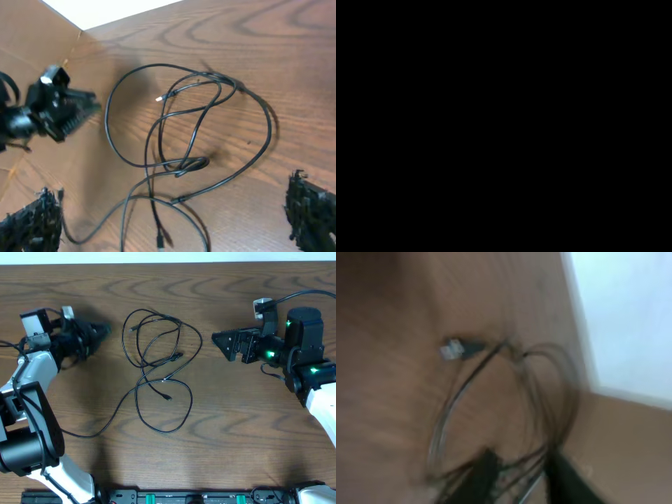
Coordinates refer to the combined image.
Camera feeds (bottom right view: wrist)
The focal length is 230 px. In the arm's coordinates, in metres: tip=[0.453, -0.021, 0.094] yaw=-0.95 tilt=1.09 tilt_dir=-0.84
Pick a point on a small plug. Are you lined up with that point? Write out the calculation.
Small plug: pixel (451, 349)
Spot straight below the gripper: (369, 402)
Gap right in the image ≈ 0.073 m
Gap up in the image ≈ 0.019 m
Image right, in the arm's axes = (cos(yaw), sin(yaw)) = (cos(-0.95), sin(-0.95)) = (0.582, -0.813)
Image up, in the arm's axes = (-sin(yaw), cos(yaw)) = (0.813, 0.582)
Move = gap right × image right + gap up × image up = 0.073 × (0.582, -0.813) + 0.019 × (0.813, 0.582) = (0.058, -0.048) m
New position = tip + move = (0.453, -0.021) + (0.058, -0.048) = (0.511, -0.069) m
Length of the move = √(0.058² + (-0.048)²) = 0.075 m
Lined up (within 0.02 m)? 0.075 ≥ 0.02, so no
